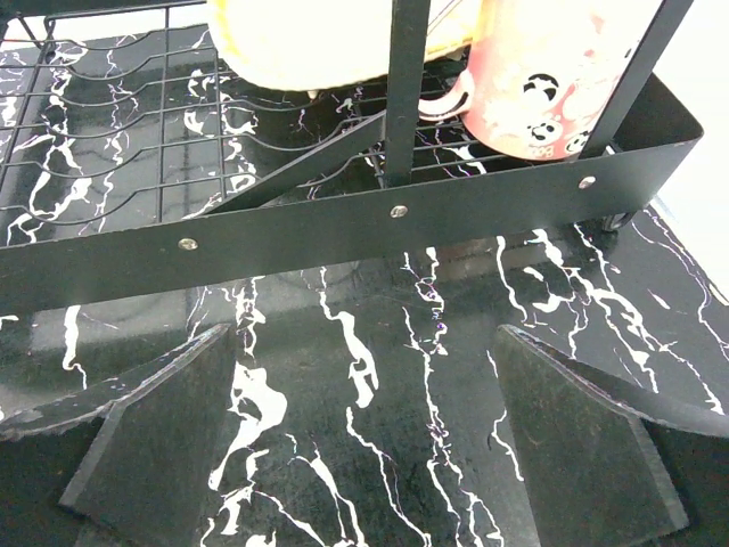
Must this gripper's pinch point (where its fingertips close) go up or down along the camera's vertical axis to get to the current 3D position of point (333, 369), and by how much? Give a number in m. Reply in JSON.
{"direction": "down", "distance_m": 0.026}

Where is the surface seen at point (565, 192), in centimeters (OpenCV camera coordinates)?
(9.8, -4.3, 22.1)

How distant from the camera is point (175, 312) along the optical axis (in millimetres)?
238

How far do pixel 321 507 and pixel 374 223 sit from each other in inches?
4.98

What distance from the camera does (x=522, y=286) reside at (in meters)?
0.248

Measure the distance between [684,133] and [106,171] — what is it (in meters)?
0.344

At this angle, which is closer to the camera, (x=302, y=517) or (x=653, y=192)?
(x=302, y=517)

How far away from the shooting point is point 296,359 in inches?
8.81

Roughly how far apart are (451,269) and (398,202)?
0.070 m

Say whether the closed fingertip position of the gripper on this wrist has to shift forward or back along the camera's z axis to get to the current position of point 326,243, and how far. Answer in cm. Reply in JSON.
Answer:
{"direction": "forward", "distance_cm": 6.6}

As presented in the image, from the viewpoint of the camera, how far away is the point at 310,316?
237mm

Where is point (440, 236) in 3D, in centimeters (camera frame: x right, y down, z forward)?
(3.7, -2.2, 23.2)

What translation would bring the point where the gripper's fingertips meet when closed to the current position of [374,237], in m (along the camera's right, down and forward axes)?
(0.004, -0.039, 0.071)

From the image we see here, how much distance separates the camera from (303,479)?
19.3 cm

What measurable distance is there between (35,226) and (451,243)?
0.820 feet

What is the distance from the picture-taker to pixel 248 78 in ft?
0.860

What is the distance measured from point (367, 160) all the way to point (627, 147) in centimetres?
16.0

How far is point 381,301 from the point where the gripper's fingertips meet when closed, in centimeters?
9.4

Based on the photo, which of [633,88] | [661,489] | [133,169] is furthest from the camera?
[133,169]

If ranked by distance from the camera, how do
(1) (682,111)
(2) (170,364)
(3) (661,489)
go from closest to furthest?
(3) (661,489) → (2) (170,364) → (1) (682,111)

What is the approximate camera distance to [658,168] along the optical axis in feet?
0.729

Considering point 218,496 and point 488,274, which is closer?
point 218,496

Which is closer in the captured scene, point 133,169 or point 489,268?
point 489,268

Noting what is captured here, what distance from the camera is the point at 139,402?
0.284 feet

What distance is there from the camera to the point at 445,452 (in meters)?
0.200

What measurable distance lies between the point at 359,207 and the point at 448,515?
137mm

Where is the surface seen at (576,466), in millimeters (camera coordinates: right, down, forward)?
(43, 38, 90)
